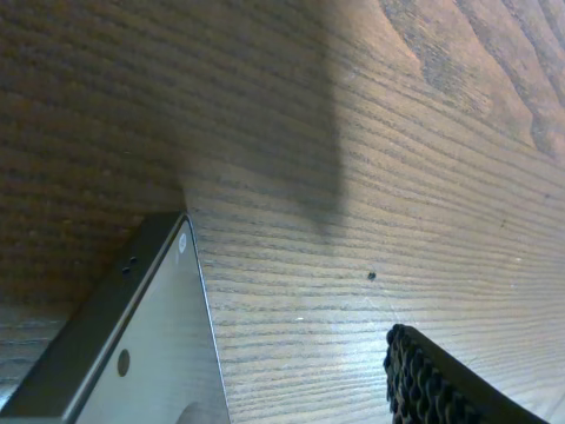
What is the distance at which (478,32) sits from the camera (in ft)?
0.41

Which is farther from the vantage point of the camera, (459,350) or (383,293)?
(459,350)

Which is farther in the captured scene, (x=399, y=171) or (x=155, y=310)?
(x=399, y=171)

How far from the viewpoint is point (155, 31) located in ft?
0.24

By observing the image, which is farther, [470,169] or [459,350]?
[459,350]

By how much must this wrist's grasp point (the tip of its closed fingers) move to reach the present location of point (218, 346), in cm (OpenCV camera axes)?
(-1.6, 0.5, 1.4)

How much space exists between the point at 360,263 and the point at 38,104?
10.3 centimetres

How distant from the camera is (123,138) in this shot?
0.08 metres

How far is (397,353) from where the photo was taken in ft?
0.30

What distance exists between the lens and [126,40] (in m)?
0.07

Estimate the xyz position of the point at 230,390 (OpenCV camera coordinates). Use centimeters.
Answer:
(-1.6, 5.5, 11.7)

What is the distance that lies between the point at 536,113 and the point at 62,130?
0.588ft

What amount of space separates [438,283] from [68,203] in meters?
0.15

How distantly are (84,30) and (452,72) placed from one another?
10.9 cm

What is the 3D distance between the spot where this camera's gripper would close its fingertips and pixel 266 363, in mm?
32

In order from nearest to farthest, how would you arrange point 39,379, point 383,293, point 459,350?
point 39,379
point 383,293
point 459,350

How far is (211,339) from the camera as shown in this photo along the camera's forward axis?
105 millimetres

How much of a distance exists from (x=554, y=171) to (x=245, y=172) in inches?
7.00

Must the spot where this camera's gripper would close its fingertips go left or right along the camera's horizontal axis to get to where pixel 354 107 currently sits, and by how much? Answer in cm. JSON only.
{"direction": "right", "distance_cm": 2.3}

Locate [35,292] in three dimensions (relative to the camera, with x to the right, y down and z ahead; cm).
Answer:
(-5.1, 1.7, 7.7)

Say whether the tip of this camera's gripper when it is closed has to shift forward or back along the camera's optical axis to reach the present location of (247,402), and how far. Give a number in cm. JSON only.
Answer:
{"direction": "forward", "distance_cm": 2.9}

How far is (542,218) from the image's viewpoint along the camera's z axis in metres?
0.20

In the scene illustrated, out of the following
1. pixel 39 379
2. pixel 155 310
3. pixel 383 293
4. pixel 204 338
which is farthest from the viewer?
pixel 383 293

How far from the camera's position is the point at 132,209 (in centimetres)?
8.3

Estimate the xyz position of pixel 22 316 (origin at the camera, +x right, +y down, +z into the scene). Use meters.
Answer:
(-0.054, 0.022, 0.077)

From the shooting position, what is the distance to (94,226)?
0.08 meters
